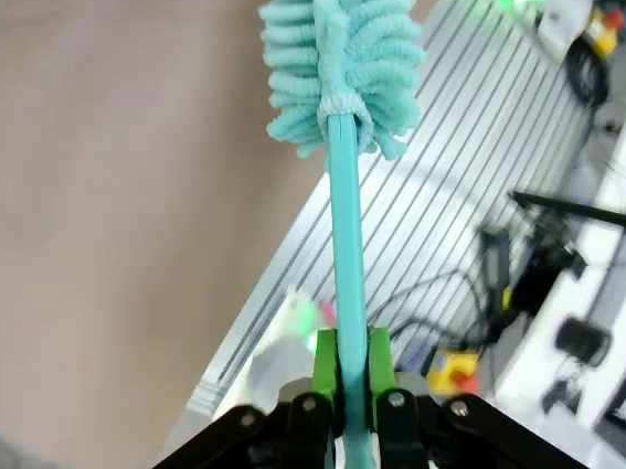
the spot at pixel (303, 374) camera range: 50.3 centimetres
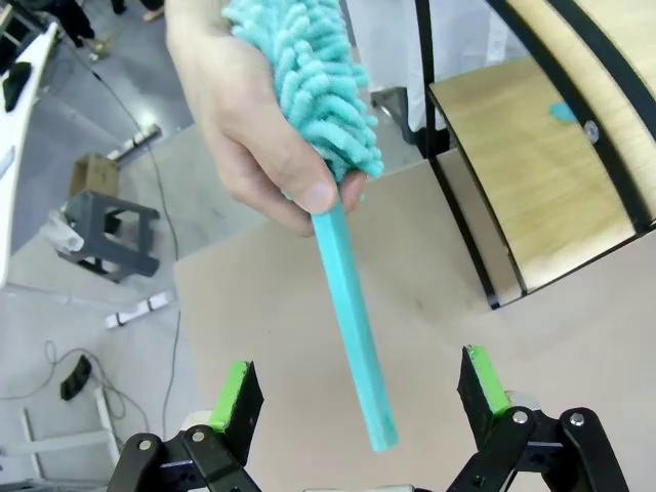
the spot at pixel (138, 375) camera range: 151.2 centimetres
